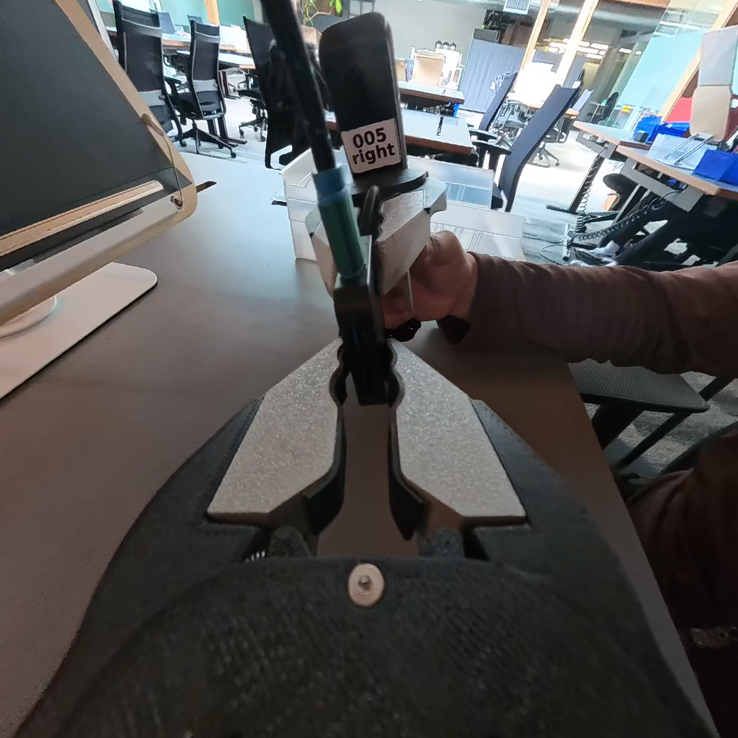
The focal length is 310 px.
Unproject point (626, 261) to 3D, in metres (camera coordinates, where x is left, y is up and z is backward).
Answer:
(-1.825, 0.759, -2.196)

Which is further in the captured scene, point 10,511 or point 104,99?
point 104,99

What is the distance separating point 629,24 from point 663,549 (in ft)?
24.81

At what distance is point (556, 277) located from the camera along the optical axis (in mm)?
301

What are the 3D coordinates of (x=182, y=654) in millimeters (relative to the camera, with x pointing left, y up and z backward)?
(26, -39, -43)

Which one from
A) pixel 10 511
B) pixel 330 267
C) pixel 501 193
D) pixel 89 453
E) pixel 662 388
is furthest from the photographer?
pixel 501 193

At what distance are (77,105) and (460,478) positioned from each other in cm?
35.5

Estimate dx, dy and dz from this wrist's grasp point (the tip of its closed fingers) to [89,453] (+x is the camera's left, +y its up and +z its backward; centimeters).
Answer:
(18.3, -7.1, -5.1)

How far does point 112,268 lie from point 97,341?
12.5 centimetres

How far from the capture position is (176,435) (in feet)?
0.72

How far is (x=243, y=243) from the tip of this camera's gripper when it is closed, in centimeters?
36.9

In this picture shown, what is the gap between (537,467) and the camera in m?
0.07

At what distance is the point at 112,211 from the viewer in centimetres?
22.9

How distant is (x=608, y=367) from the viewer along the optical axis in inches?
17.03

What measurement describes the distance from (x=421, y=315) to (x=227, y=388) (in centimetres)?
18.0

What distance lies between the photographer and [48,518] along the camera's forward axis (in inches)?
6.87

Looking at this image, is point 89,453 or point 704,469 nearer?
point 89,453

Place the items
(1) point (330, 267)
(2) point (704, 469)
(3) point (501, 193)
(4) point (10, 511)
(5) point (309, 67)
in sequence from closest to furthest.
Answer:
(5) point (309, 67) < (1) point (330, 267) < (4) point (10, 511) < (2) point (704, 469) < (3) point (501, 193)

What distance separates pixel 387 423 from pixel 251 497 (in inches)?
7.43

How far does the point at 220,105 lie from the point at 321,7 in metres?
2.97

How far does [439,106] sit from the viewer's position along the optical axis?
2.42 m

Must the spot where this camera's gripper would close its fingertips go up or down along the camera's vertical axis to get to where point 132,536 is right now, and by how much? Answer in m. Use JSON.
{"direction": "down", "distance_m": 0.047}

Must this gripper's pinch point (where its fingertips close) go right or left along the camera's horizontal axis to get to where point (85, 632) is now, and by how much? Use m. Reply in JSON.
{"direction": "left", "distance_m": 0.044}

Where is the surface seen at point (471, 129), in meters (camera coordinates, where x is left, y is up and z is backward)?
(-0.691, 1.615, -2.090)

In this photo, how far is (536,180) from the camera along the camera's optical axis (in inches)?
173.91

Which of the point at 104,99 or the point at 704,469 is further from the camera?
the point at 704,469

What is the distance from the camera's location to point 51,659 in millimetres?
137
